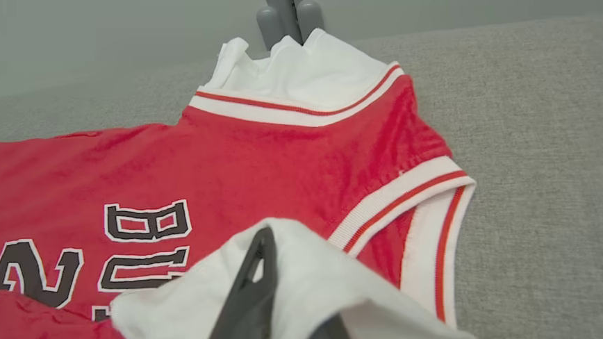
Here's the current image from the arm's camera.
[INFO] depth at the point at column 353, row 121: 8.5 in.
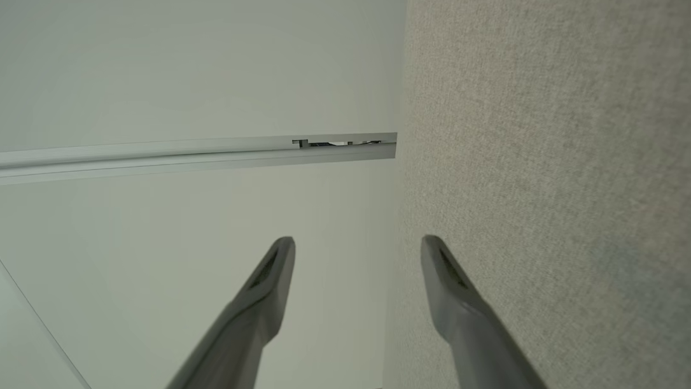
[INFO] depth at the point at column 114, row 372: 39.2 in.
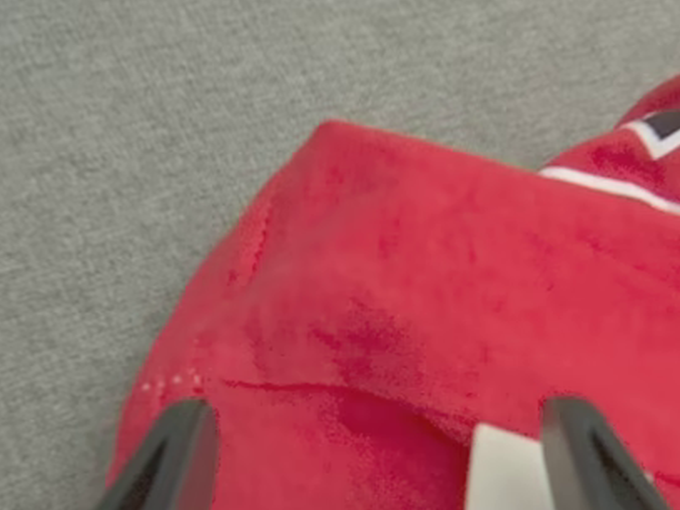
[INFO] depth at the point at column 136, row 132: 7.1 in.
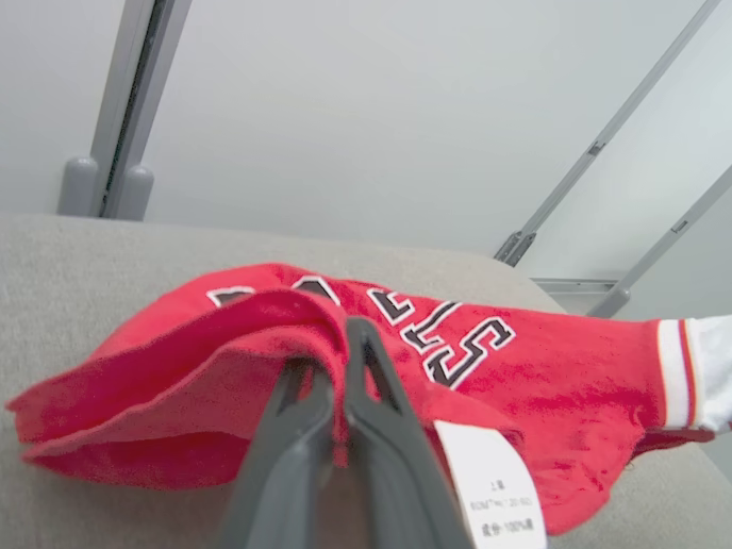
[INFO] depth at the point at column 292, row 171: 34.4 in.
